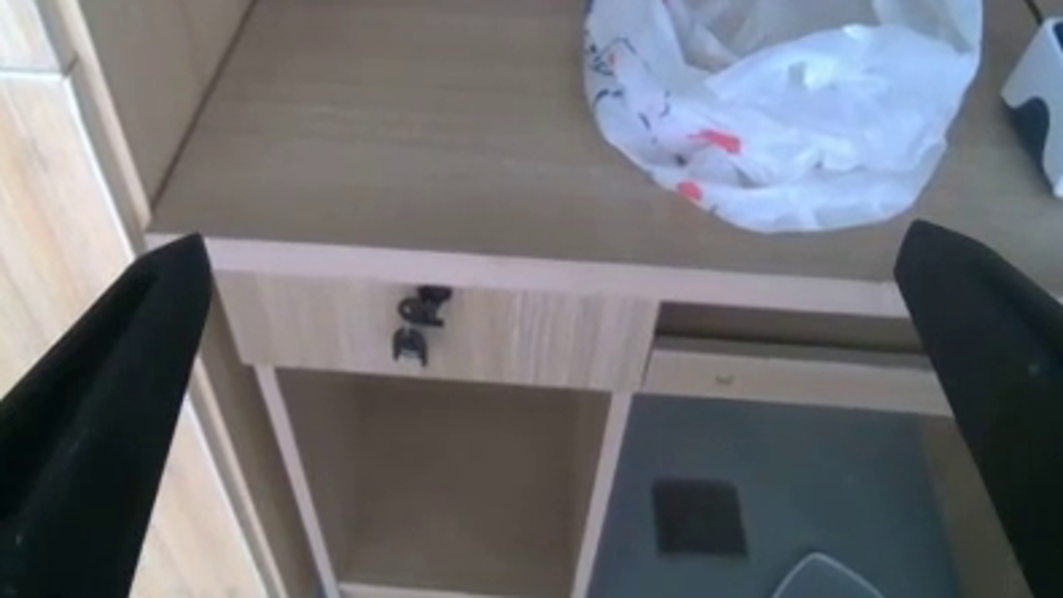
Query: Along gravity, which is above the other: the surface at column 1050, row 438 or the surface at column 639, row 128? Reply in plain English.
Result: It's the surface at column 1050, row 438.
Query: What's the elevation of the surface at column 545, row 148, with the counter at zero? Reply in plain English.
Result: Its height is 0.0 centimetres.
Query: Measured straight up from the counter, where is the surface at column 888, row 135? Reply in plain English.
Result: It's 7.3 centimetres up.
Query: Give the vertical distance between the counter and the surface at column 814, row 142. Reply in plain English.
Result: Its height is 7.2 centimetres.
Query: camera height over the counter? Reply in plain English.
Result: The camera is at 39.7 centimetres.
